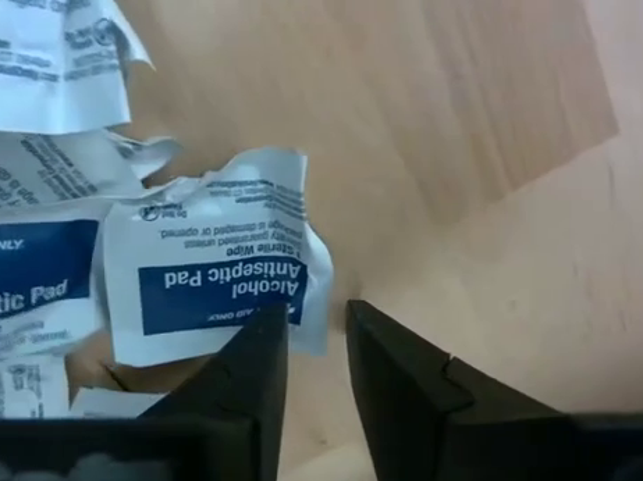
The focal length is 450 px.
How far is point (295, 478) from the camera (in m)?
0.124
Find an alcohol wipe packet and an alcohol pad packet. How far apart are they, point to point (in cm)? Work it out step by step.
Alcohol wipe packet: pixel (216, 252), depth ~ 9.1 cm
Alcohol pad packet: pixel (14, 391), depth ~ 9.5 cm
Offset in the image plane ~ 5.3 cm
Depth offset = 9.5 - 9.1 = 0.4 cm
Straight-line distance = sqrt(offset in the image plane**2 + depth offset**2) = sqrt(5.3**2 + 0.4**2) = 5.3 cm
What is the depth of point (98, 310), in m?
0.092
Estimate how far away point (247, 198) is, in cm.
8.9
